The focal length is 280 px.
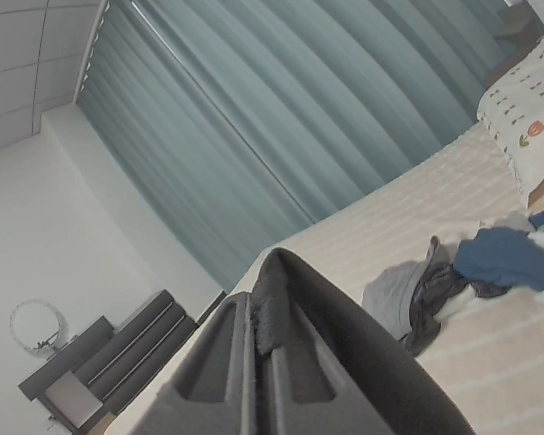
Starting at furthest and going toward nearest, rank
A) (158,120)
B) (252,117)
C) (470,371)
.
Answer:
(158,120) > (252,117) > (470,371)

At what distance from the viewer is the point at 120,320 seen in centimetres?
269.8

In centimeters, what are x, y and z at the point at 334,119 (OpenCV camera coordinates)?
(37.2, -55.8, 156.7)

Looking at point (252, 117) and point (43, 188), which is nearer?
point (252, 117)

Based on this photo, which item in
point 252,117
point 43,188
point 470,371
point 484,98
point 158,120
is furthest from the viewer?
point 43,188

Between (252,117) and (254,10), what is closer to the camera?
(254,10)

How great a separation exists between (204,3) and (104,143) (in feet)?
6.963

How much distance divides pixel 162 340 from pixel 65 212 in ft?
5.613

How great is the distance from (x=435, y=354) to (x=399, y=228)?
52.2 centimetres

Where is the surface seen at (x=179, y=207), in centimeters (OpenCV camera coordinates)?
(-91.5, -7.4, 274.5)

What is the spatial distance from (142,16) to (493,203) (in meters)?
2.455

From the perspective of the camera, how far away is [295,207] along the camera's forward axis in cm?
204.8

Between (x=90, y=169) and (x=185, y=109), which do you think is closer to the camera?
(x=185, y=109)

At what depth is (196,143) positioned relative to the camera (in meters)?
2.161

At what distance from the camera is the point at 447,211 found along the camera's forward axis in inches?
31.02

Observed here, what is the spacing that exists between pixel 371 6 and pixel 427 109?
611 millimetres

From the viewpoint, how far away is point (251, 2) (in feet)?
4.416

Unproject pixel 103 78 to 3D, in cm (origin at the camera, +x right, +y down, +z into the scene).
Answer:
(-170.3, -132.8, 229.3)

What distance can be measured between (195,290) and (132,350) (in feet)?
2.960

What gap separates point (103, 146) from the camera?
2.817 meters

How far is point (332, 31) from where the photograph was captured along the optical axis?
128.0 centimetres

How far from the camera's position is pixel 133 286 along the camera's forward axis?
114.05 inches

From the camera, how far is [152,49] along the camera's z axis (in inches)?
72.45
